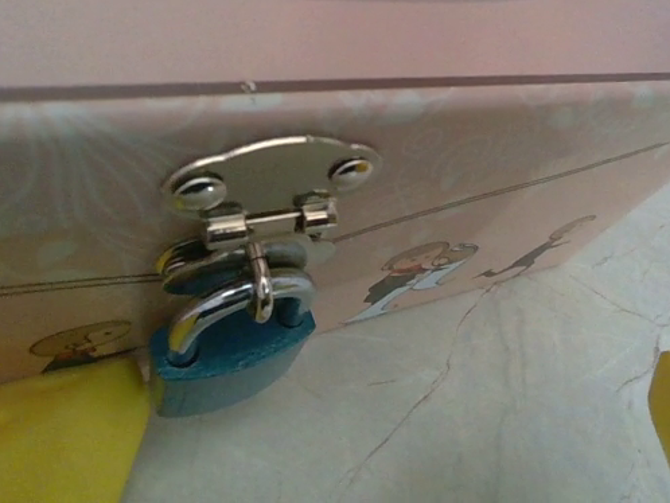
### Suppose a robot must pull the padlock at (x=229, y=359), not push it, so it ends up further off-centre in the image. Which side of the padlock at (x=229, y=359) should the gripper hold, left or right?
left

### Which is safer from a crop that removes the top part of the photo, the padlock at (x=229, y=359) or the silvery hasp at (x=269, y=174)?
the padlock

